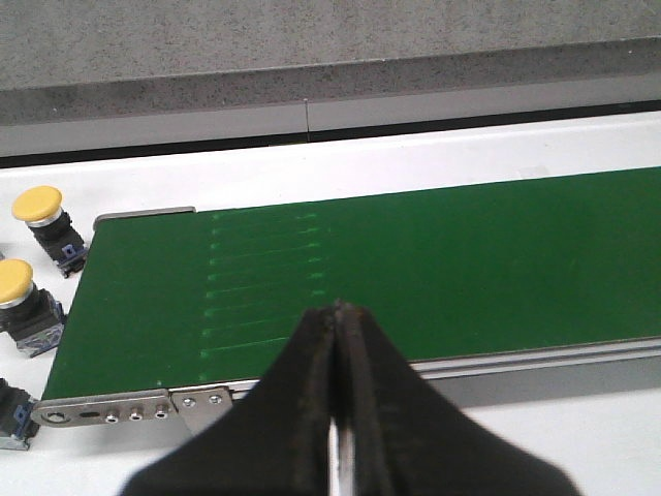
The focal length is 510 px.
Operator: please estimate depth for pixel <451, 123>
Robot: 0.580 meters, roughly.
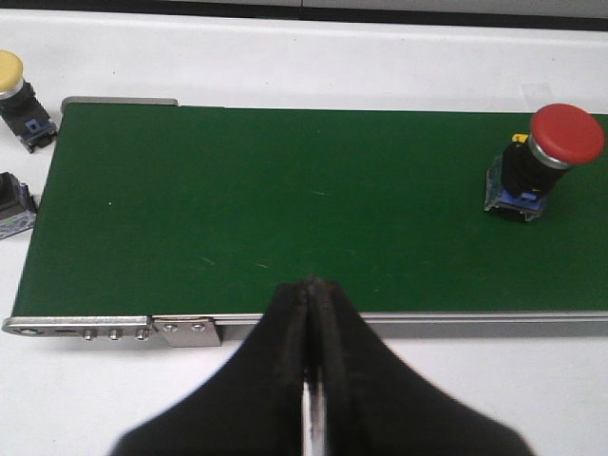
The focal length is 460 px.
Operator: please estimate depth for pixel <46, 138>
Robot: 0.376 meters, roughly.
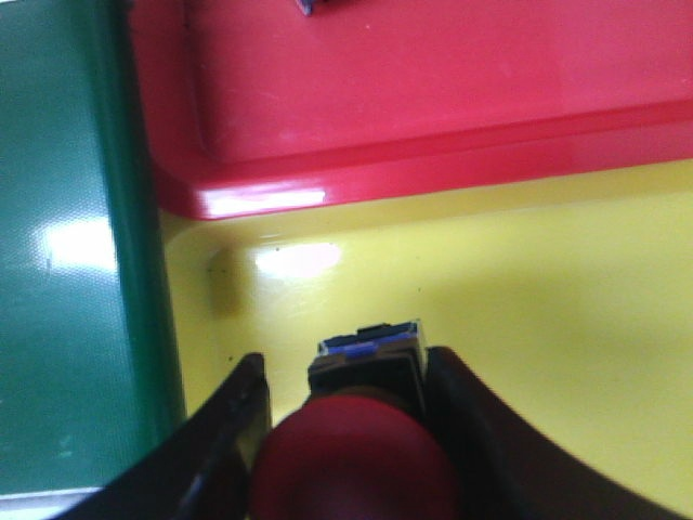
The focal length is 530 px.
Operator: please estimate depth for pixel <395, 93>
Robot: 0.221 meters, roughly.
